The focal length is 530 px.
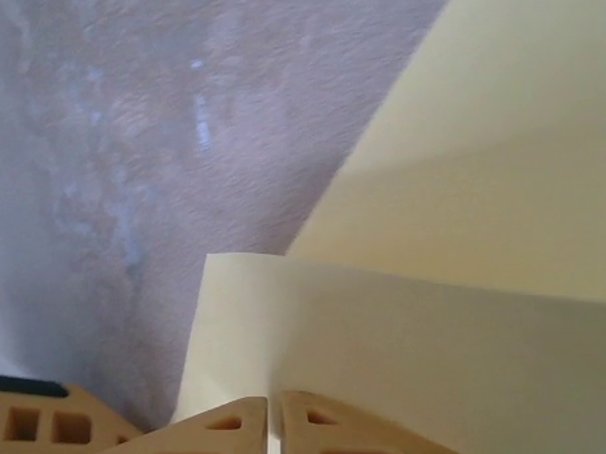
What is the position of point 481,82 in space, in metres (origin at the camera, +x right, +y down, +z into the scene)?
(0.024, -0.020, 0.072)

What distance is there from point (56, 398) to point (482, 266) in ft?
0.397

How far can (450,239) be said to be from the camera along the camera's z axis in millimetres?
70

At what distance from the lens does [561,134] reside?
0.066 m

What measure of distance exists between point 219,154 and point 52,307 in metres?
0.096

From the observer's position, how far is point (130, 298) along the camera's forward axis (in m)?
0.137

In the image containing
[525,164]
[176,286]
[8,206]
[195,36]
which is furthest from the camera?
[8,206]

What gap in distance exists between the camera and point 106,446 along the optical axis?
0.131m

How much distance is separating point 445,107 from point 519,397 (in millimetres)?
40

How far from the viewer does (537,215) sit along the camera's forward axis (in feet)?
0.207

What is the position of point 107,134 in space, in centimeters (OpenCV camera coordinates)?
(-4.8, -2.3, 12.7)

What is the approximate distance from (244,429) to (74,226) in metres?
0.094

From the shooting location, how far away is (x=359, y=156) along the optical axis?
87 mm

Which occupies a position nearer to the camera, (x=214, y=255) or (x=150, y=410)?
(x=214, y=255)

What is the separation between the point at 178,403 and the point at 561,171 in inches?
4.27

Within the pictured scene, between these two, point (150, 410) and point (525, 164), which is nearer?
point (525, 164)

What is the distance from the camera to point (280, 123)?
0.095m

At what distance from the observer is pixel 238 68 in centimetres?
9.8

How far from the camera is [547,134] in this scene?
6.7 cm

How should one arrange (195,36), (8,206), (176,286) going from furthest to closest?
(8,206) → (176,286) → (195,36)

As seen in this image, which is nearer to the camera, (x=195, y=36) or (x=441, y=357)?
(x=441, y=357)

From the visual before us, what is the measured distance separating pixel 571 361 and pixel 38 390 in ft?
0.428

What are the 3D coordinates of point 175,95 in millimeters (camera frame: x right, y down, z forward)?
(-27, -28, 109)
